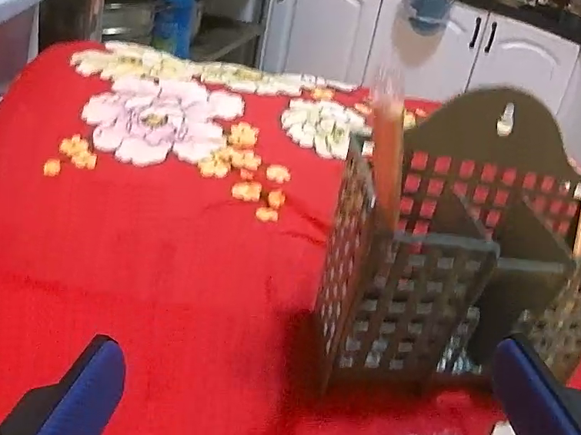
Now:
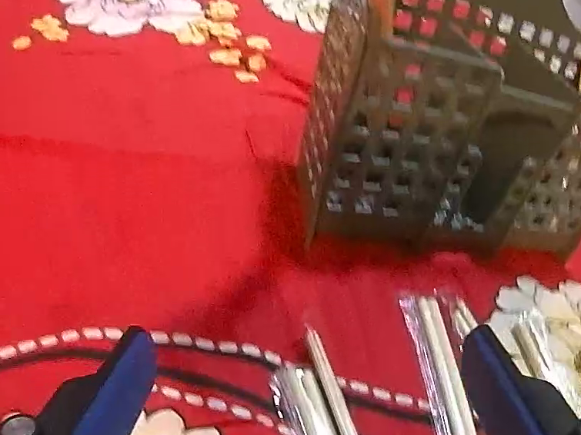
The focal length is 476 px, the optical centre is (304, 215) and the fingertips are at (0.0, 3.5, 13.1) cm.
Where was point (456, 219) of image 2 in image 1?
[457, 365]
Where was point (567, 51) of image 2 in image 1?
[568, 193]
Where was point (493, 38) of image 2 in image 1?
[496, 192]
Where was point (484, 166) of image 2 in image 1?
[483, 321]
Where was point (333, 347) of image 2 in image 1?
out of view
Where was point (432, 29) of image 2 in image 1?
[437, 197]
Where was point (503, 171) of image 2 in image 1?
[502, 320]
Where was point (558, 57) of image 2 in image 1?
[559, 199]
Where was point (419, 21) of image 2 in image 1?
[426, 185]
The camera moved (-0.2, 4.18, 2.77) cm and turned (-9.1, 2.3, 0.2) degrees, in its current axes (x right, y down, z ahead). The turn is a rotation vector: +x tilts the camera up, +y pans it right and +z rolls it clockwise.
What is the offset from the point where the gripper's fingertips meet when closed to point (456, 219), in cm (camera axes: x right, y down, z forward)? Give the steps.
In image 1: (457, 365)
Lens distortion: too large to triangulate
Estimated depth ≈ 24.0 cm
Right of the camera ≈ 7.9 cm
Down from the camera ≈ 0.2 cm
From the fingertips = (right, down, depth) − fingertips = (7.9, 0.2, 24.0) − (0.0, 3.5, 13.1) = (7.9, -3.3, 10.9) cm
Between the fingers? no
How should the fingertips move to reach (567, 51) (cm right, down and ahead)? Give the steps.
In image 1: (568, 193)
Lens distortion: too large to triangulate
Estimated depth ≈ 24.6 cm
Right of the camera ≈ 16.0 cm
Down from the camera ≈ -10.0 cm
From the fingertips = (right, down, depth) − fingertips = (16.0, -10.0, 24.6) − (0.0, 3.5, 13.1) = (16.0, -13.5, 11.5) cm
Between the fingers? no
